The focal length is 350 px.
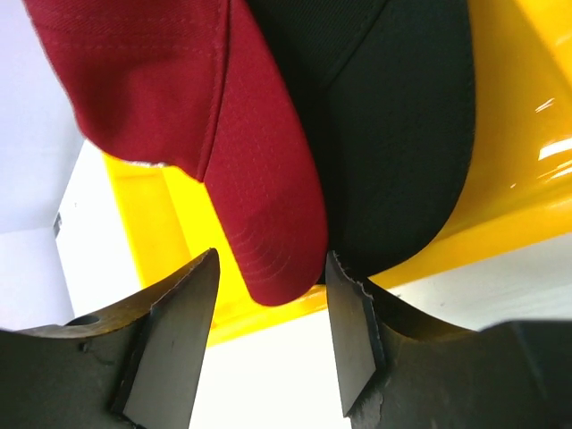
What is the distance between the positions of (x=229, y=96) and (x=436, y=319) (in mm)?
97

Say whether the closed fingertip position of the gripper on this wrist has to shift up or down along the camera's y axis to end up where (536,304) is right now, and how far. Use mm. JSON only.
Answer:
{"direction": "down", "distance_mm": 23}

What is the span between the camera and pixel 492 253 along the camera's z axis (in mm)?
121

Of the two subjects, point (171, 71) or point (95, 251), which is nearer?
point (171, 71)

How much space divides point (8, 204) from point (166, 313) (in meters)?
0.91

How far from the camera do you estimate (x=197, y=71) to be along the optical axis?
0.400 feet

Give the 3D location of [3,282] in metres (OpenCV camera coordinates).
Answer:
(-0.694, 0.154, 0.847)

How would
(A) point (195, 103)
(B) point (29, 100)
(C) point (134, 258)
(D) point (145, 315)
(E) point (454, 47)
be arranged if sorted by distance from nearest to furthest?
(D) point (145, 315), (E) point (454, 47), (A) point (195, 103), (C) point (134, 258), (B) point (29, 100)

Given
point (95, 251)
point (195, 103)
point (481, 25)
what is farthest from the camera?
point (95, 251)

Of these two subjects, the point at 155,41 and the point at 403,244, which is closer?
the point at 155,41

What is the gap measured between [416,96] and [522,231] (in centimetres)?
5.7

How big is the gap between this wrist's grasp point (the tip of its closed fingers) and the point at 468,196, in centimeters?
10.6

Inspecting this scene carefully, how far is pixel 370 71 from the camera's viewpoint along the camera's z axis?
0.404 feet

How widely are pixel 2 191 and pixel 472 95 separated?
0.90m

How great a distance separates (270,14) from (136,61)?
53mm

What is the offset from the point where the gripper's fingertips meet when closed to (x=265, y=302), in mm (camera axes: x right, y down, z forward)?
(-4, 25, 26)

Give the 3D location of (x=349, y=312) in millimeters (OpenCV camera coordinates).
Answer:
(18, 26, 96)

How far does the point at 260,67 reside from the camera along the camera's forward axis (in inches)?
4.56

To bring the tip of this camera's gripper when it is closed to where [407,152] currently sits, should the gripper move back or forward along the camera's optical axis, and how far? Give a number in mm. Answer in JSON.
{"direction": "back", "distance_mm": 25}

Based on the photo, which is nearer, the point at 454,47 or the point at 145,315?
the point at 145,315

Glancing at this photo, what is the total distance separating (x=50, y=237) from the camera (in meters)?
0.94

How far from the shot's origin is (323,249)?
0.15 metres

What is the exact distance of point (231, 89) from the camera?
0.12 metres

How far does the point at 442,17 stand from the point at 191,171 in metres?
0.11

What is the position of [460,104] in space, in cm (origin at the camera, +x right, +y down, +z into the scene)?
(5.6, -3.7, 11.1)

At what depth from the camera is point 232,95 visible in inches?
4.88

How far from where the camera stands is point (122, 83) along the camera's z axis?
0.408ft
